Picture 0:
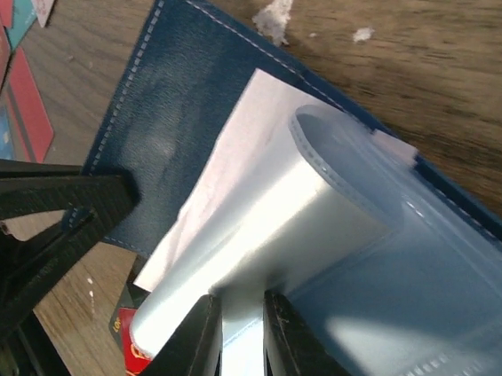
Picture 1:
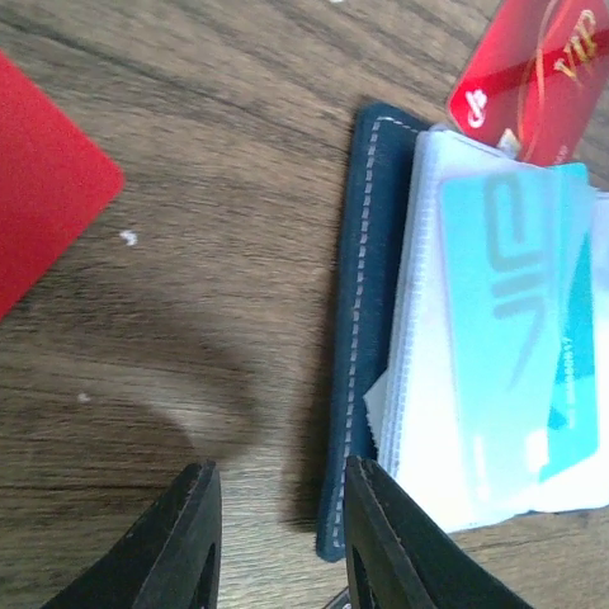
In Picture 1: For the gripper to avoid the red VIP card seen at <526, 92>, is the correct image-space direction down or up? down
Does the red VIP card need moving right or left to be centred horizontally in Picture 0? right
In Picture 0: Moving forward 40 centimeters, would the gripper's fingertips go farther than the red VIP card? yes
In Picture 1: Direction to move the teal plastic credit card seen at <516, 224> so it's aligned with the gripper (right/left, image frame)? left
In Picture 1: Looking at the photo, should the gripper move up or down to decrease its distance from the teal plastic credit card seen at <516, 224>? up
